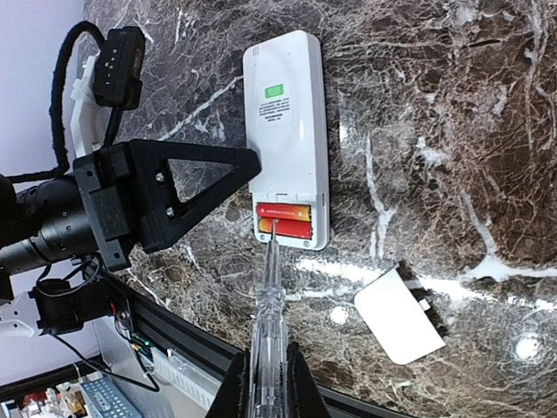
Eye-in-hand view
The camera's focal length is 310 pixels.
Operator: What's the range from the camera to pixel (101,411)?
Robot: Looking through the camera, pixel (101,411) is about 47.8 cm away.
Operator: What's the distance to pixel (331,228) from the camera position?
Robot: Seen from the camera, pixel (331,228) lies at a depth of 18.9 cm.
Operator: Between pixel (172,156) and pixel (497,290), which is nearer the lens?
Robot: In the comparison between pixel (497,290) and pixel (172,156), the closer to the camera is pixel (497,290).
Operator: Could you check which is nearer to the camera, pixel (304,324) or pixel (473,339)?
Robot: Of the two, pixel (304,324) and pixel (473,339), the one nearest the camera is pixel (473,339).
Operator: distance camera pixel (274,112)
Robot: The distance between the lens and pixel (274,112) is 18.4 cm.
